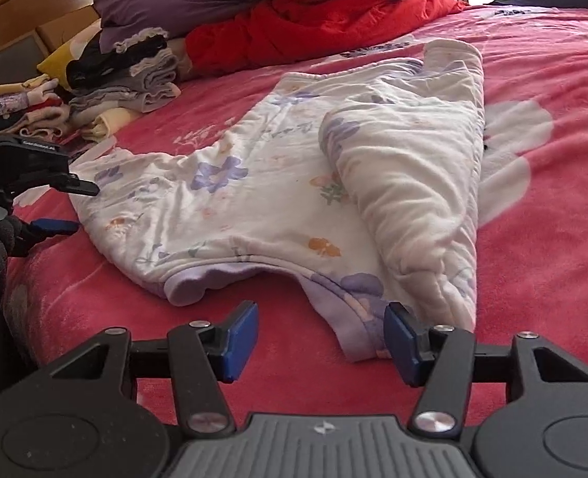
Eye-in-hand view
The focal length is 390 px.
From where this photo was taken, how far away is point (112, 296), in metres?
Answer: 0.244 metres
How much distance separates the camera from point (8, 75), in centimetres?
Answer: 88.2 centimetres
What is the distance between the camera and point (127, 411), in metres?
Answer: 0.058 metres
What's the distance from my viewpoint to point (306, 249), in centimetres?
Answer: 21.0 centimetres
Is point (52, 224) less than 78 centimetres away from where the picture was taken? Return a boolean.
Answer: true
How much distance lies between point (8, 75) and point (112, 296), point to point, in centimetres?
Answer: 114.1 centimetres
